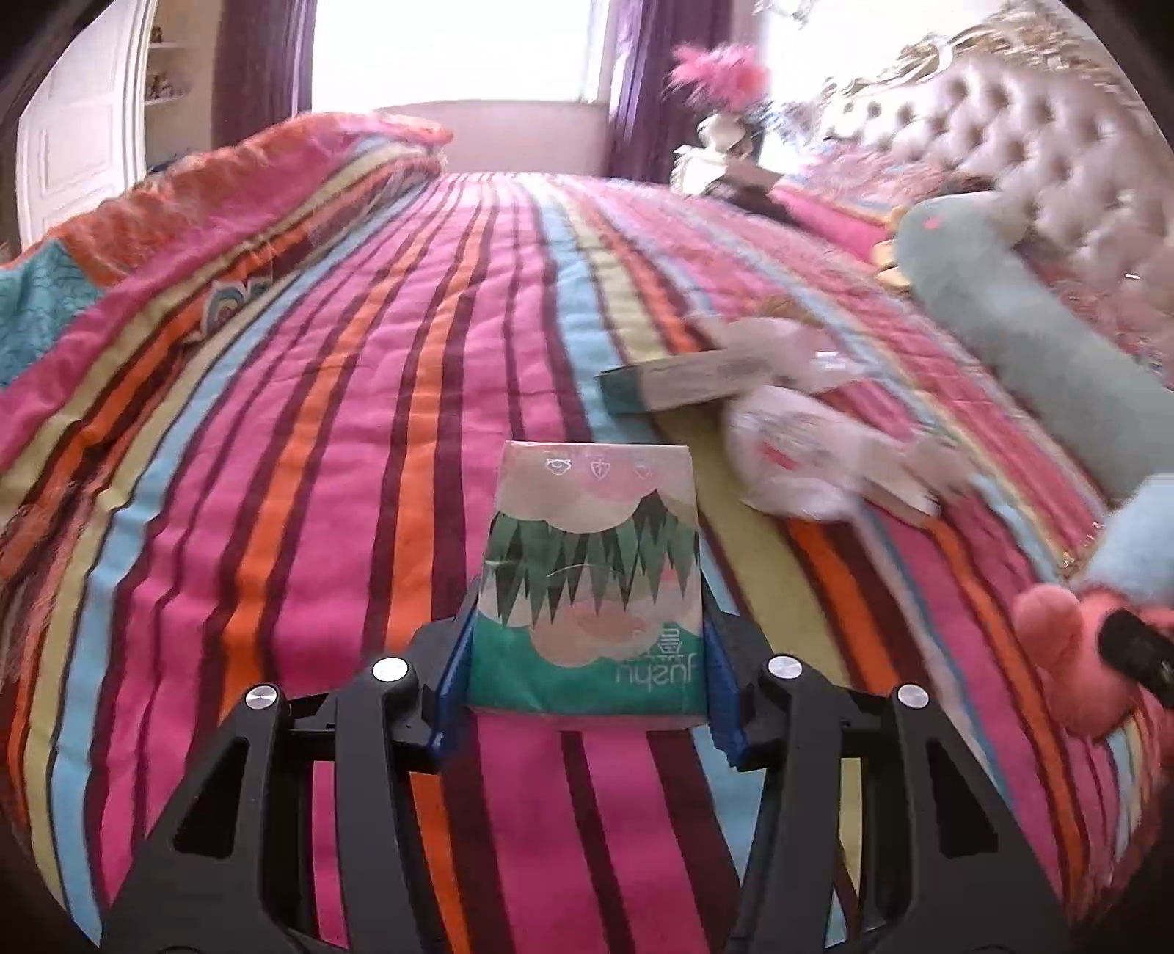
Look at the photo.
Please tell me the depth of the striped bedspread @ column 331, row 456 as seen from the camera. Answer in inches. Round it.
8 inches
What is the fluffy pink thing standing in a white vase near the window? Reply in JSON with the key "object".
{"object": "feathery pink decoration"}
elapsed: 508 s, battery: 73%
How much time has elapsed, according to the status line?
508 seconds
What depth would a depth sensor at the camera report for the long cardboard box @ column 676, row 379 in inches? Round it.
8 inches
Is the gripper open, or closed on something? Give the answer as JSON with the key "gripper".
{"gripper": "closed on something"}
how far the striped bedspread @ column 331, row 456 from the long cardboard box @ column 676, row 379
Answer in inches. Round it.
7 inches
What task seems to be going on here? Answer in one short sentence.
The gripper is picking up or moving a small packet from among the items on a bed.
